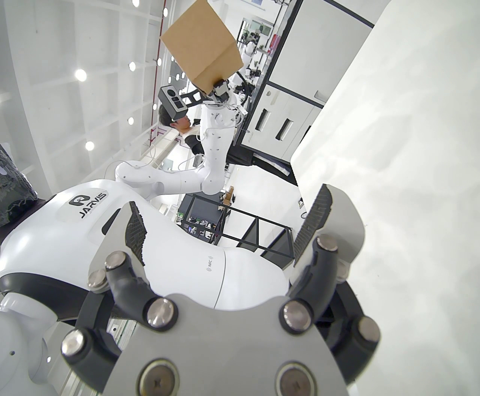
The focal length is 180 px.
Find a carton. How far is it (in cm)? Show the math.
Pixel: (203, 48)
Endpoints: (179, 64), (227, 28)
Size in pixels = √((227 - 179)² + (64 - 28)²) = 60 px
True size ≈ 8.1 cm
Depth = focal length · true size / size in pixels = 180 · 8.1 / 60 = 24.3 cm
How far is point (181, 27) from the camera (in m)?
0.237
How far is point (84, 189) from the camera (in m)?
0.377
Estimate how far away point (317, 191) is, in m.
0.521
